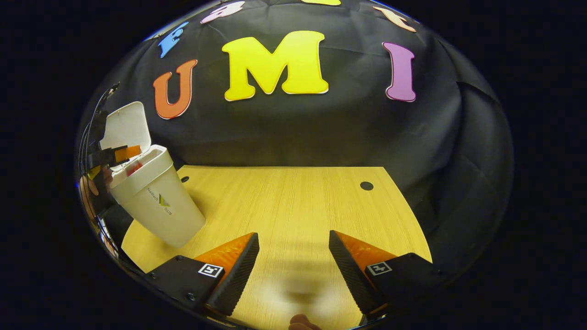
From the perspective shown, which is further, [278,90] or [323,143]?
[323,143]

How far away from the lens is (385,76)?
1.069 feet

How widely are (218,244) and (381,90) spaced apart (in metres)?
0.743

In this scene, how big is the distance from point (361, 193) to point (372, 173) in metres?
0.160

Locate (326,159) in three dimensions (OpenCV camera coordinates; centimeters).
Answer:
(13.0, -4.5, 58.4)

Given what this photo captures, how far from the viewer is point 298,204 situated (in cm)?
45.6

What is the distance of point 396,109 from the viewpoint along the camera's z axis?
1.294ft

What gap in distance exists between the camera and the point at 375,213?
0.399 meters

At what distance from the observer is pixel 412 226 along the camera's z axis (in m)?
0.327

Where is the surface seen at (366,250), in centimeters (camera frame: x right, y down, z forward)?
(6.0, 7.7, 9.4)

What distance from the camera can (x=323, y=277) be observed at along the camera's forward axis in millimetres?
246

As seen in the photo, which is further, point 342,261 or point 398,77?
point 398,77

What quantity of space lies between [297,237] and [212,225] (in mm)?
266

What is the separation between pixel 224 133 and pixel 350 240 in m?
0.566

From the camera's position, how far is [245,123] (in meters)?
0.485

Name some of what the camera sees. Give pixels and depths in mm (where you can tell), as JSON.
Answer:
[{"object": "wooden table", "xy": [293, 201], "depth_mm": 464}, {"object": "bin", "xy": [156, 201]}]

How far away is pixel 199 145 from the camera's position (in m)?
0.554
